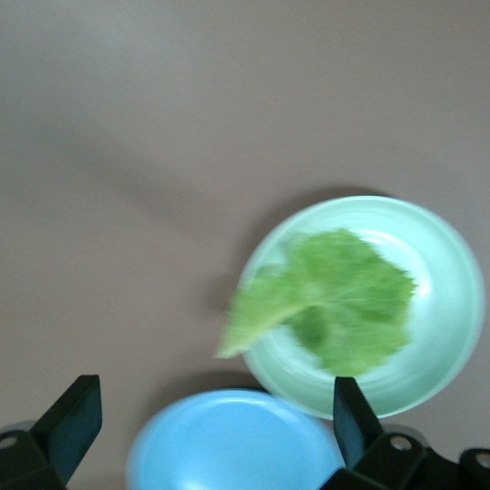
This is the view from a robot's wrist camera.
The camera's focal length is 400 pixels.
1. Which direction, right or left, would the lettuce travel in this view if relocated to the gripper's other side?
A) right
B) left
B)
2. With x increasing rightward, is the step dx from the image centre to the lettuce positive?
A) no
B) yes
B)
